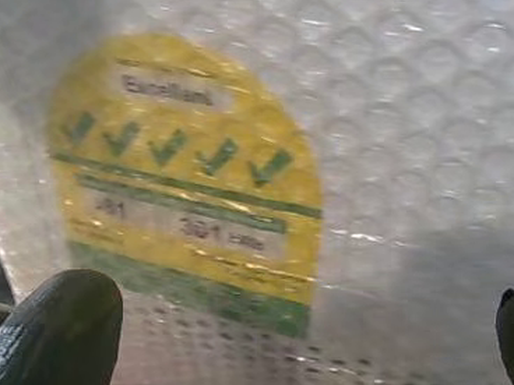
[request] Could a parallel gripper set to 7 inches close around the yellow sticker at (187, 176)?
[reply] Yes.
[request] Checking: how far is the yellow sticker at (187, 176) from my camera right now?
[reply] 6.0 inches.
